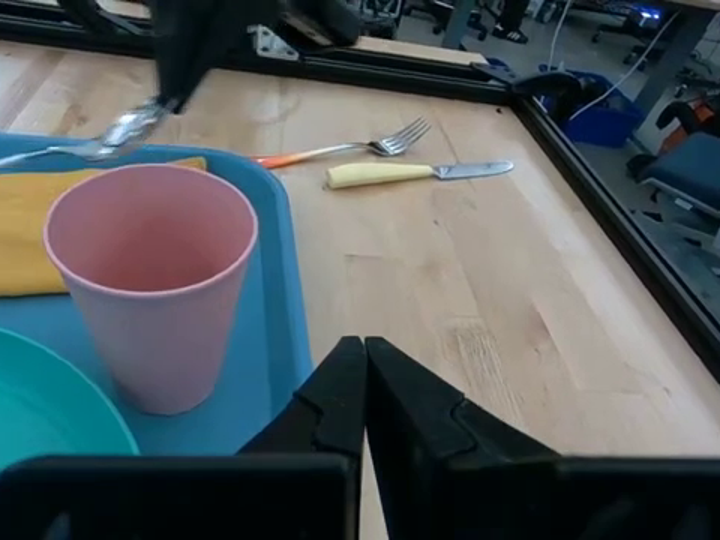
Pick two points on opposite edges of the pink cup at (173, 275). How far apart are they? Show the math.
Actual span ≈ 10.5 cm
Opposite edges: (118, 169), (220, 366)
Span in pixels = √((220 − 118)² + (366 − 169)²) = 222 px
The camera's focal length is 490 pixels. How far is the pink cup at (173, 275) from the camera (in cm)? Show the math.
Depth = focal length × actual span / span in pixels = 490 × 10.5 / 222 = 23.2 cm
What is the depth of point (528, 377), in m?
0.316
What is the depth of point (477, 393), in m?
0.300
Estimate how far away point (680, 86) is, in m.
3.176
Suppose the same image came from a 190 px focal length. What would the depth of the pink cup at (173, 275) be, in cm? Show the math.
Depth = focal length × actual span / span in pixels = 190 × 10.5 / 222 = 9.0 cm
